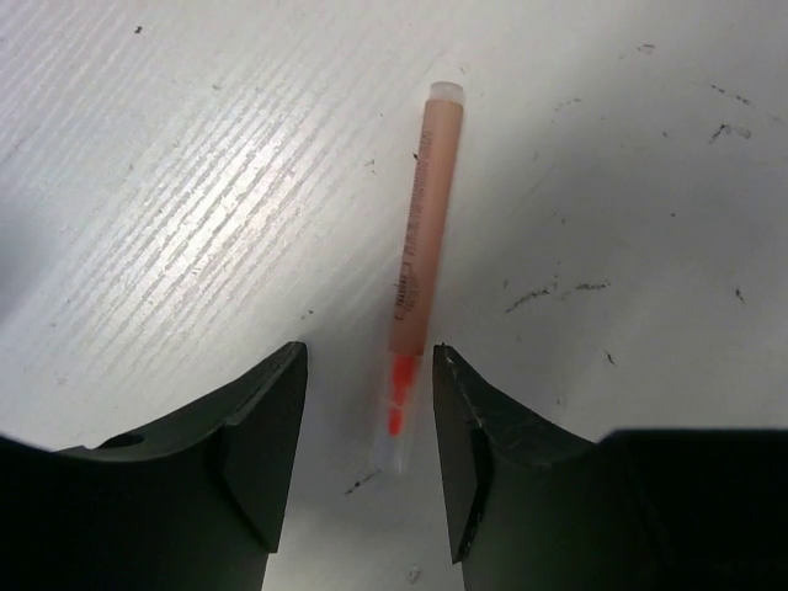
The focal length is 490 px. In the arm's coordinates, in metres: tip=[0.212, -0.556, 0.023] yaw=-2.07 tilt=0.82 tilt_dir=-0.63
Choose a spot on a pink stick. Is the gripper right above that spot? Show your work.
Pink stick: at (425, 222)
Going straight down, the gripper lands at: (366, 352)
Offset right in the picture: about 0.019 m
Offset up in the picture: about 0.041 m
Picture right, in the arm's axes = (cos(yaw), sin(yaw)) = (cos(-2.07), sin(-2.07)) = (-0.479, -0.878)
Picture up, in the arm's axes = (-sin(yaw), cos(yaw)) = (0.878, -0.479)
Move = offset right * picture right + offset up * picture up = 0.019 * (-0.479, -0.878) + 0.041 * (0.878, -0.479) = (0.027, -0.036) m
Target = tip + move = (0.212, -0.556) + (0.027, -0.036) = (0.239, -0.592) m
Length of the move = sqrt(0.027^2 + (-0.036)^2) = 0.045 m
Lined up (within 0.02 m)? 0.045 >= 0.02, so no
